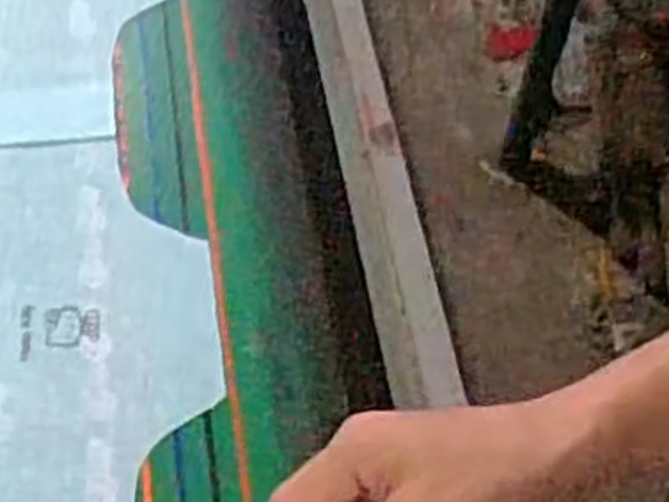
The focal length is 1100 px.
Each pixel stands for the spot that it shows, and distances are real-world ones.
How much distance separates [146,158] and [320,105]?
11.1cm

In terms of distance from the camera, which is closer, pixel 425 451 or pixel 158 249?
pixel 425 451

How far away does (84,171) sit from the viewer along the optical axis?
0.620m

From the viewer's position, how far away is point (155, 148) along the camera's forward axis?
2.120 feet

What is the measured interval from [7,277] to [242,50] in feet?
0.674

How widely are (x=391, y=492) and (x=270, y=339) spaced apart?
17.3cm

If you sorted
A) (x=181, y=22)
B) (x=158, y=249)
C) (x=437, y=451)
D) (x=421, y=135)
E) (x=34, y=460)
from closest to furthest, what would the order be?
(x=437, y=451) < (x=34, y=460) < (x=158, y=249) < (x=181, y=22) < (x=421, y=135)

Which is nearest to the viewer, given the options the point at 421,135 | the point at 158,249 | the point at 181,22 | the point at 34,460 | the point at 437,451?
the point at 437,451

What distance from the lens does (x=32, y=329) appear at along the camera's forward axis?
571 mm

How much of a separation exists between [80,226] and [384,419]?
220mm

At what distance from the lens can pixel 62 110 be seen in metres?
0.644

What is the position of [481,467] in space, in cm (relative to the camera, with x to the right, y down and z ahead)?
(5.8, 8.5, 44.9)

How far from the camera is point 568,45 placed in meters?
1.710

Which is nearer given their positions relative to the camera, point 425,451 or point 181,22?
point 425,451

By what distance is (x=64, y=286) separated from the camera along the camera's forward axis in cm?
58.2

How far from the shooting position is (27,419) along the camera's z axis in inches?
21.45

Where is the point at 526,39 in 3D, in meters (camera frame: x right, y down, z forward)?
(0.336, -0.371, 1.942)

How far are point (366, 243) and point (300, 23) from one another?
0.519 ft

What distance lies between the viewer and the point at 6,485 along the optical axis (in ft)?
1.719

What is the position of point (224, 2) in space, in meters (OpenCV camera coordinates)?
(-0.071, -0.161, 0.704)

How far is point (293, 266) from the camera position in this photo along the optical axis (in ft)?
2.058

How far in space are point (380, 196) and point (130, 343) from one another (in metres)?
0.181

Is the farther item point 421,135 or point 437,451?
point 421,135
